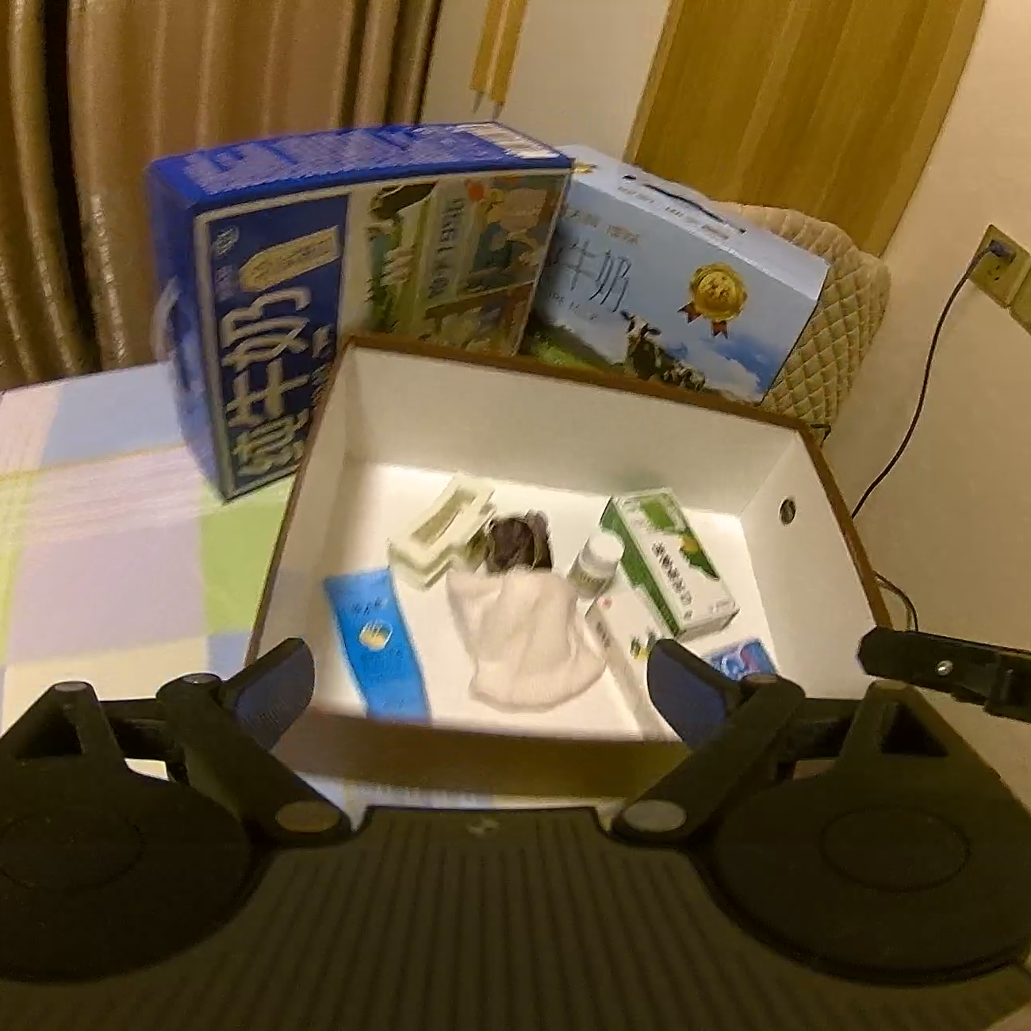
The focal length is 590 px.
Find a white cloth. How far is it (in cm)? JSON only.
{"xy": [520, 624], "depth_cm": 32.9}
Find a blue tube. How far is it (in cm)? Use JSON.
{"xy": [379, 653], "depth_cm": 34.1}
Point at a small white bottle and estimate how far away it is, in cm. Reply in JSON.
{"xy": [595, 567], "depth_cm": 38.1}
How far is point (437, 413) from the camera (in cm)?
41.2
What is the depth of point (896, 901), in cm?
3.8
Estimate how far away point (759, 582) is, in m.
0.44
